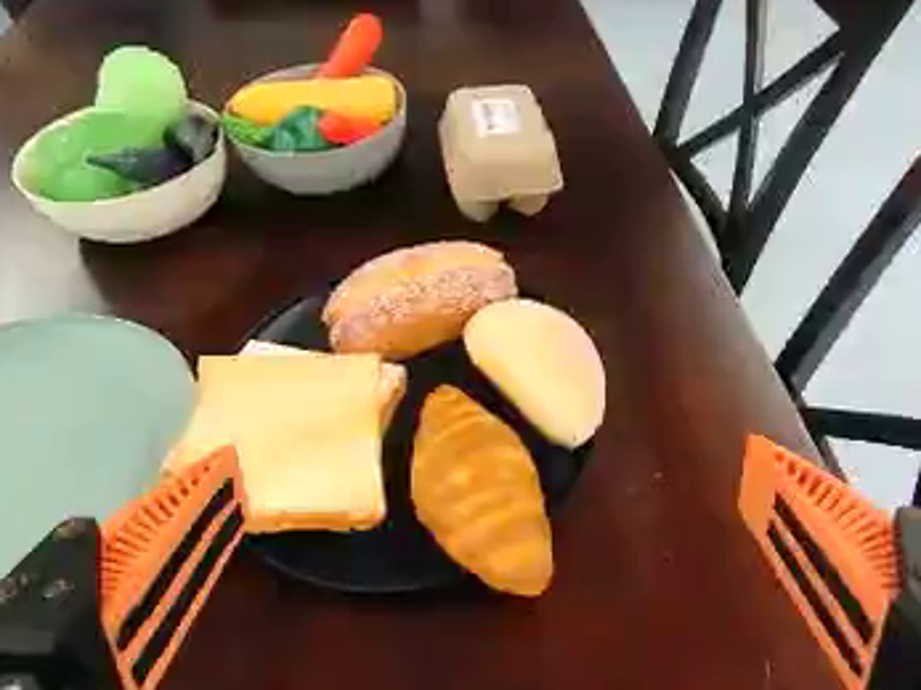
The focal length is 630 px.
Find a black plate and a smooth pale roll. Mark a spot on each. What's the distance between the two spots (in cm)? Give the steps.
Black plate: at (351, 561), depth ≈ 34.8 cm
Smooth pale roll: at (537, 367), depth ≈ 38.5 cm
Difference across the image ≈ 14.7 cm
Depth difference = 38.5 - 34.8 = 3.7 cm
Distance = sqrt(difference across the image^2 + depth difference^2) = sqrt(14.7^2 + 3.7^2) = 15.2 cm
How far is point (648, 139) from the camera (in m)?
0.655
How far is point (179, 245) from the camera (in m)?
0.547
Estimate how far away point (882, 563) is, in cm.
12.6
